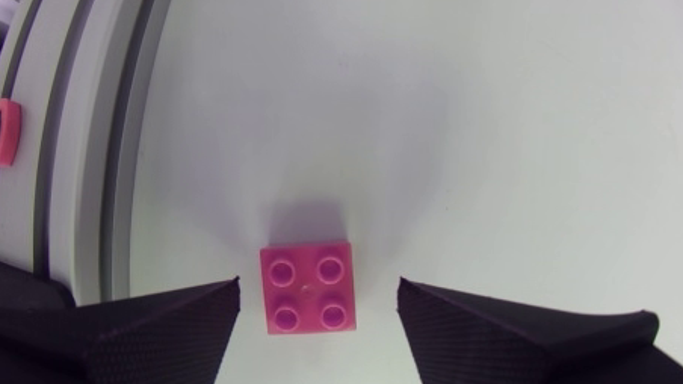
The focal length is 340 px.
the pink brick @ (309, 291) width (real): 3 cm.
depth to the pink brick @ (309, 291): 11 cm.
